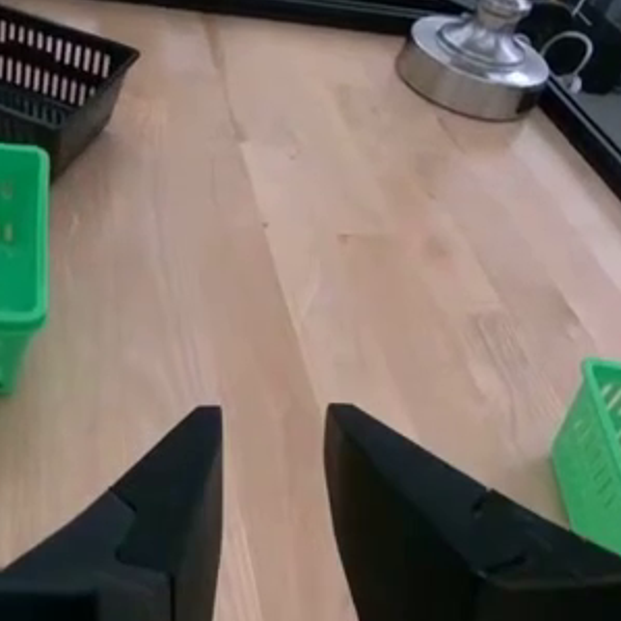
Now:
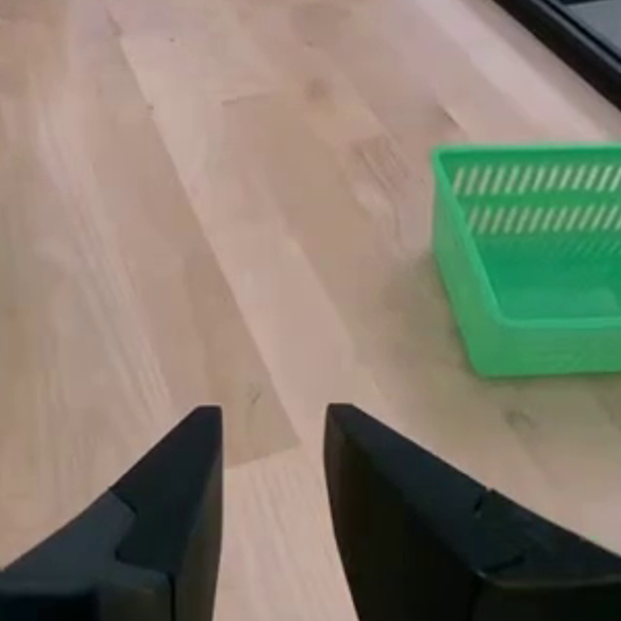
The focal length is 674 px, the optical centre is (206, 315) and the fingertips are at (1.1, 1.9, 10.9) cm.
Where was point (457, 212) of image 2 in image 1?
[609, 430]
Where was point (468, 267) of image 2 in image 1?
[609, 487]
